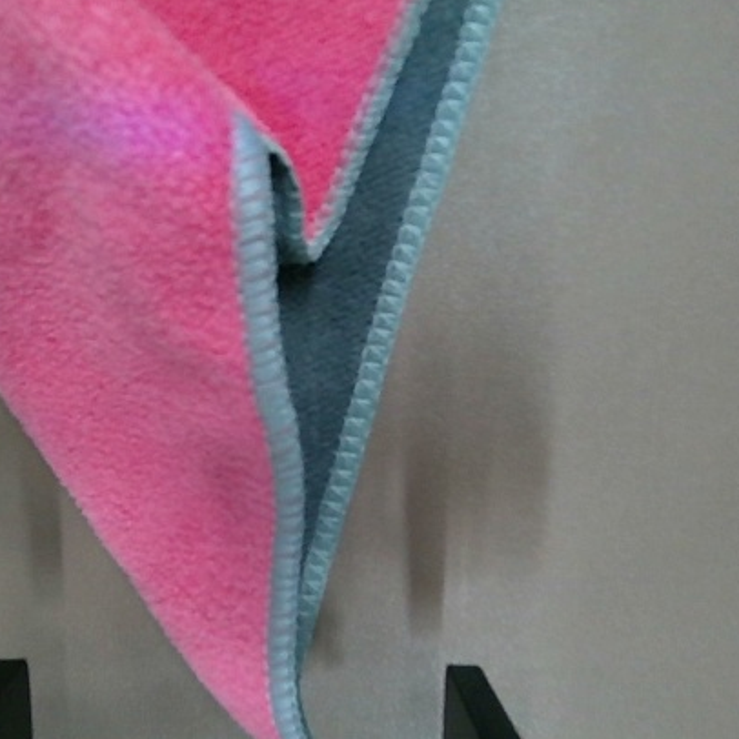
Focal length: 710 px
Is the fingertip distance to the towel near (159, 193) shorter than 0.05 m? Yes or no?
no
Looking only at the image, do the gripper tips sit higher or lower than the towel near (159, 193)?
lower
